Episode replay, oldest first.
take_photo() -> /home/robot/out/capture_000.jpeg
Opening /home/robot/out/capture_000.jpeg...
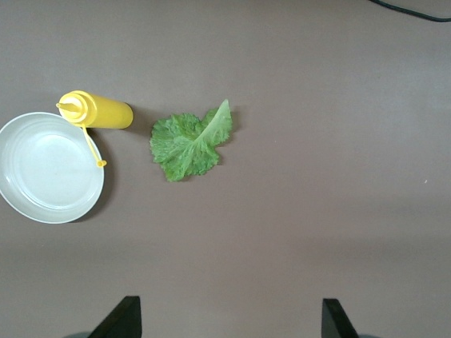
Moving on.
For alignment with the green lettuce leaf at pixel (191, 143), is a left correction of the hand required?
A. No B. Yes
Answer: B
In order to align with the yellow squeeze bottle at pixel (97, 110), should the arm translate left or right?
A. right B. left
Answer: B
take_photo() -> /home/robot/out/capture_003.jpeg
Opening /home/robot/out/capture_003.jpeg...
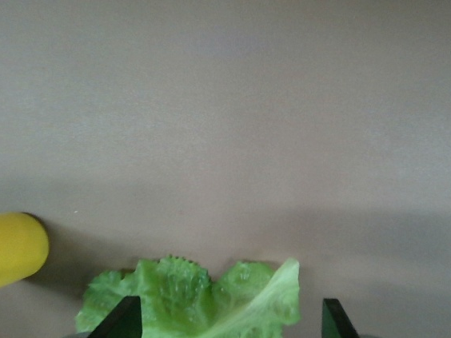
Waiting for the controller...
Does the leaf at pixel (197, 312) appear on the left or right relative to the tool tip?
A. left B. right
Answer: A
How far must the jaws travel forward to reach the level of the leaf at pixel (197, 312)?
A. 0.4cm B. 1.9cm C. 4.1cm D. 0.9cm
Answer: C
